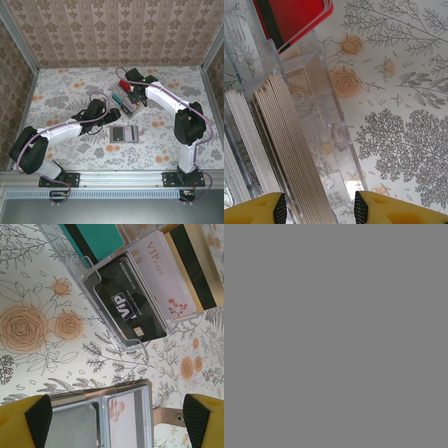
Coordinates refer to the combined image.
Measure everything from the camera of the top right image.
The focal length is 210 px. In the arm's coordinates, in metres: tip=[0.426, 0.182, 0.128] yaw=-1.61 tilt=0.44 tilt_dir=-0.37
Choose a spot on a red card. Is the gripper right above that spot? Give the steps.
Red card: pixel (290, 17)
Going straight down, the gripper lands at: (316, 190)
Gap right in the picture: about -0.012 m
Gap up in the picture: about 0.090 m
Picture right, in the arm's axes = (cos(yaw), sin(yaw)) = (cos(-1.61), sin(-1.61)) = (-0.039, -0.999)
Picture up, in the arm's axes = (-sin(yaw), cos(yaw)) = (0.999, -0.039)
Move = gap right * picture right + gap up * picture up = -0.012 * (-0.039, -0.999) + 0.090 * (0.999, -0.039) = (0.090, 0.008) m
Goal = tip + move = (0.426, 0.182) + (0.090, 0.008) = (0.516, 0.190) m
Length of the move = sqrt(0.090^2 + 0.008^2) = 0.090 m
Lined up (within 0.02 m)? 0.090 >= 0.02, so no
